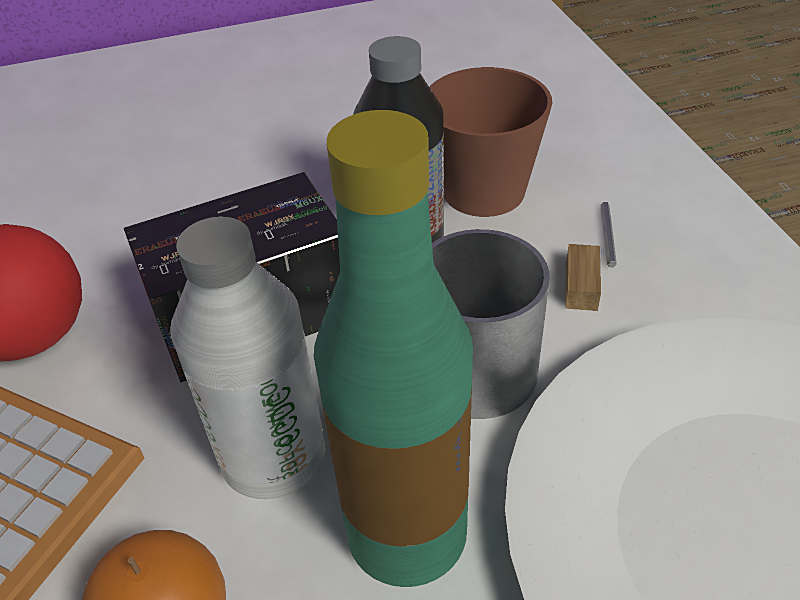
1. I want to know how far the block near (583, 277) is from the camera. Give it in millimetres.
497 mm
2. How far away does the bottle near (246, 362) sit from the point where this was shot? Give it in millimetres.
339 mm
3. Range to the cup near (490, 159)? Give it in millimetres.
520 mm
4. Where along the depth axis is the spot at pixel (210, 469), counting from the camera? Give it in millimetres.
429 mm
